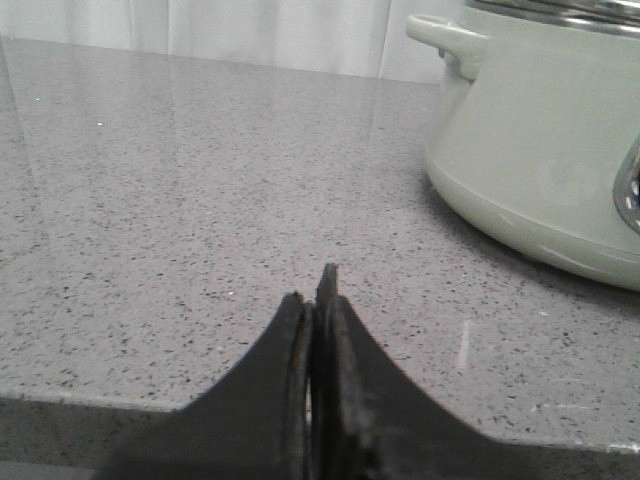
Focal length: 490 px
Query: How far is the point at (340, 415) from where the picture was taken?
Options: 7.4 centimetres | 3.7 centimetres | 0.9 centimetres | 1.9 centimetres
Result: 7.4 centimetres
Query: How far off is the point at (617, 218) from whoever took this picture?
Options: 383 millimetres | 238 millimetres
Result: 238 millimetres
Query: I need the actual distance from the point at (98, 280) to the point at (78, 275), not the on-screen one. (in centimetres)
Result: 1.1 centimetres
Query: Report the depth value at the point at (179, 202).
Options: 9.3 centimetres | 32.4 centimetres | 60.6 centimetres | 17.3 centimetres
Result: 32.4 centimetres
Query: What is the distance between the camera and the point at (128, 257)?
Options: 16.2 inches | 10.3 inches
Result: 10.3 inches
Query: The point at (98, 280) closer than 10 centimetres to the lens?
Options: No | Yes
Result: No
